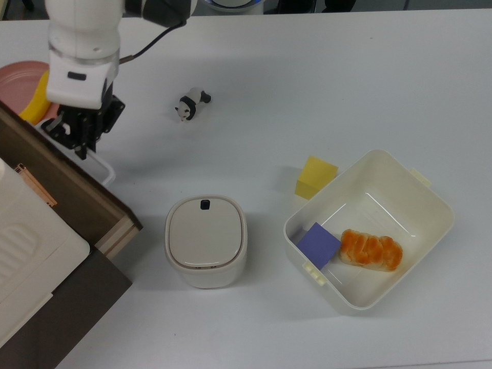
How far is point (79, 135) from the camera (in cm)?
69.6
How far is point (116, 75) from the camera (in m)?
0.619
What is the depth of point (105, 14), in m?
0.526
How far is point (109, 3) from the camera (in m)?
0.521
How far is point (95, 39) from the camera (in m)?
0.548
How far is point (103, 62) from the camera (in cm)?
58.0
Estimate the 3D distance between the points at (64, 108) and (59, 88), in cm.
9.7
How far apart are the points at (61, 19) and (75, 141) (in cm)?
23.3
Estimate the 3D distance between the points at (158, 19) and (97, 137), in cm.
22.6
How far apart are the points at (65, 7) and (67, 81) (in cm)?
9.0
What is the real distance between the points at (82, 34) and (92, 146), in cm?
25.2
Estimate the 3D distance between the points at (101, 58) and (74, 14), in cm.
7.0
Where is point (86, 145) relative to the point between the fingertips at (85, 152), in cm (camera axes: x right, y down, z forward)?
0.2, -1.1, -0.1
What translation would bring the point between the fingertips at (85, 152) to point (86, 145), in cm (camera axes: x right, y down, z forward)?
0.2, -1.2, -0.1
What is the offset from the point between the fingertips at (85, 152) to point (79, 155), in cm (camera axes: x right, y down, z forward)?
-0.3, 0.6, -1.9
